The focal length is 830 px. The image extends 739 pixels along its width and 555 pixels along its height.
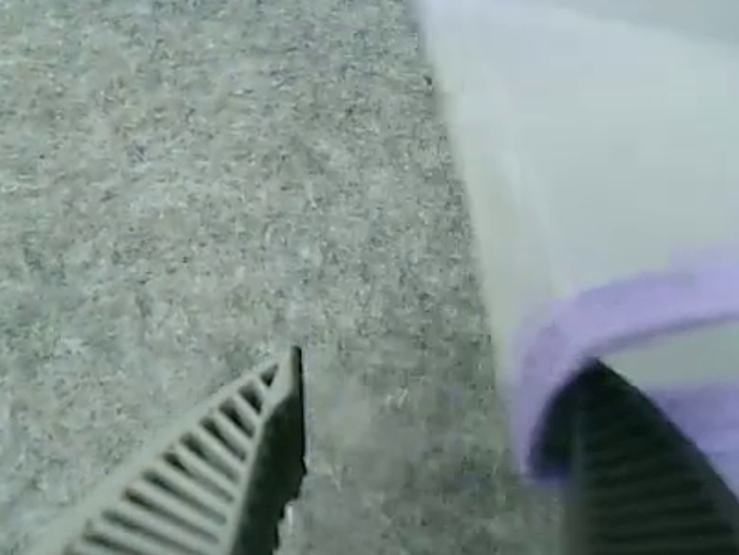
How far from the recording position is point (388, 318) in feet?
0.781

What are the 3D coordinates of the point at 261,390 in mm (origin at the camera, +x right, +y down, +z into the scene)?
(-15, 16, 118)

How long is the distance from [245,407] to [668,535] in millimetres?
55

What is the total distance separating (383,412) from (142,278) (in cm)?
8.1

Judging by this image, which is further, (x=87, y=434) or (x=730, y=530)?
(x=87, y=434)

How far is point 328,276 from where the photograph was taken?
9.62 inches

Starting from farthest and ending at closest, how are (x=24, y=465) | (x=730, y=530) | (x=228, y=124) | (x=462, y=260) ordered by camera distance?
(x=228, y=124)
(x=462, y=260)
(x=24, y=465)
(x=730, y=530)

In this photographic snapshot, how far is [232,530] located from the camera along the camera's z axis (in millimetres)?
92

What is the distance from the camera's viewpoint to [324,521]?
21.3 cm

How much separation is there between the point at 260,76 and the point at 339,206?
0.195 ft

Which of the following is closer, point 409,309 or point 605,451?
point 605,451

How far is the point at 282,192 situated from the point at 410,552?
0.113 m

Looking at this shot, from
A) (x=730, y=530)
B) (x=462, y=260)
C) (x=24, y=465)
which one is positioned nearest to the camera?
(x=730, y=530)

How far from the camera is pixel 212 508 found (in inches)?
3.76

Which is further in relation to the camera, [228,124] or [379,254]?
[228,124]

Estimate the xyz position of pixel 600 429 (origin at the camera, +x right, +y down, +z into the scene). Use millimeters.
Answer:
(29, 19, 107)

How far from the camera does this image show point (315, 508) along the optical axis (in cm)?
21.4

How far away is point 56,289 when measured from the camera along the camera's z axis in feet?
0.793

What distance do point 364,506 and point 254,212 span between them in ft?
0.309

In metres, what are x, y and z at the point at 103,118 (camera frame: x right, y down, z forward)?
(-0.087, -0.052, 0.271)

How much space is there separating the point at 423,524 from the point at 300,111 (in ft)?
0.451

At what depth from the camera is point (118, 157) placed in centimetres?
26.4

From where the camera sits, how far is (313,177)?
0.261 m
